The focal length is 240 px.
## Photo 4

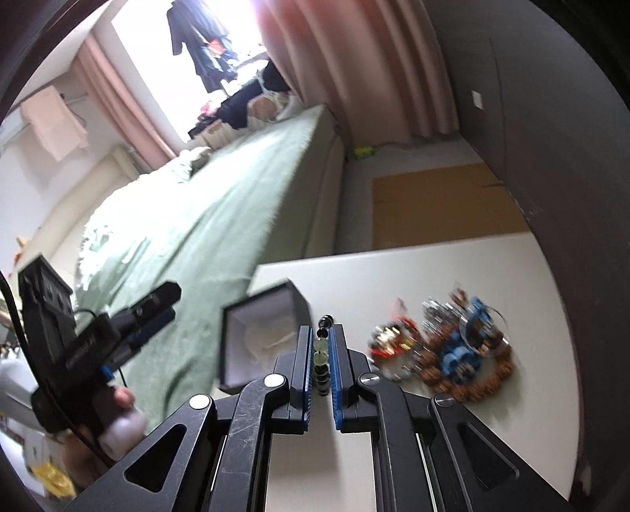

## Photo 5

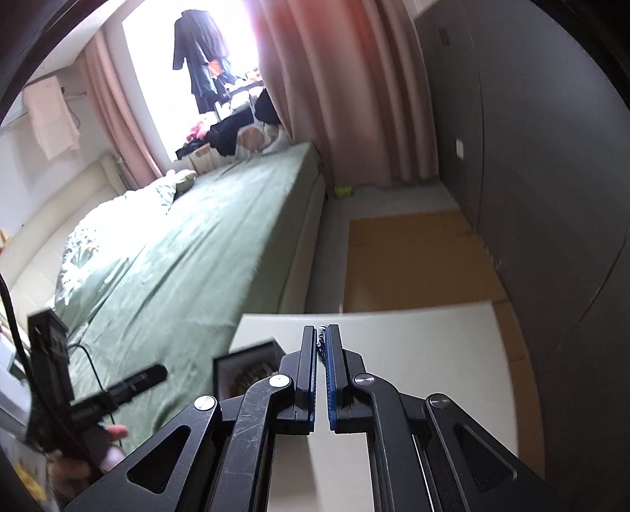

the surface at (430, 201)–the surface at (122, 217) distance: 69.2 in
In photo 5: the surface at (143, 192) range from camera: 46.2 in
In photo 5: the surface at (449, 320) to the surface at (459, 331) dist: 0.9 in
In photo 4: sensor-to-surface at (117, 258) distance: 28.4 in
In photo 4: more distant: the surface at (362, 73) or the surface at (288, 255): The surface at (362, 73)
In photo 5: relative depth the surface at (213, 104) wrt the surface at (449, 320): 50.5 in
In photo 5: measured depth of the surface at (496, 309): 27.8 in
